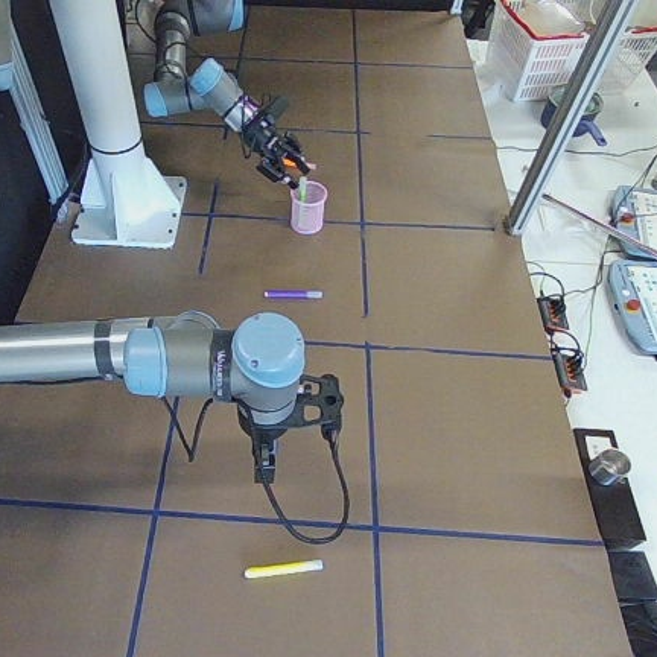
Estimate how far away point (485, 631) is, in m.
0.910
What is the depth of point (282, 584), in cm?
95.2
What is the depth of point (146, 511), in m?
1.024
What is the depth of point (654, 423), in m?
1.243
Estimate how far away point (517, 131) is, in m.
1.875
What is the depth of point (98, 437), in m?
1.112
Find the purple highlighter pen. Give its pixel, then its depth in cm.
(268, 294), 132.1 cm
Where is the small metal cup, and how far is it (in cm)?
(610, 466), 109.1 cm
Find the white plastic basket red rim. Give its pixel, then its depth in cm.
(536, 47), 180.4 cm
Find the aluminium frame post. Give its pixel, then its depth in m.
(584, 78), 1.100 m
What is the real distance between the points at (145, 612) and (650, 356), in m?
1.269
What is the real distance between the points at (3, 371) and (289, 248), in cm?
84.5
